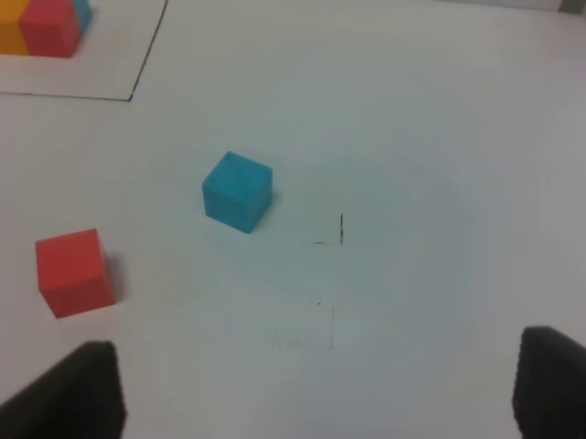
### Given 0.18 m, is the blue cube near (x=236, y=191) nearer the camera than that? Answer yes or no.
No

### What depth does the camera see the point at (x=138, y=345) at? Tell me briefly.
It's about 0.378 m away.

### Please compute the straight-line distance between the point at (x=573, y=173) and the blue cube near (x=236, y=191). Tell me briefly.
Estimated: 0.303 m.

### Could you estimate how far the point at (x=208, y=60) is from the camera? Tell me briefly.
Looks like 0.578 m.

### Which is closer to the camera if you compare the point at (x=279, y=254) and the point at (x=573, y=173)? Tell me briefly.
The point at (x=279, y=254), by the look of it.

### Is the distance from the camera to the point at (x=556, y=212) greater than the distance to the point at (x=363, y=420)? Answer yes or no.
Yes

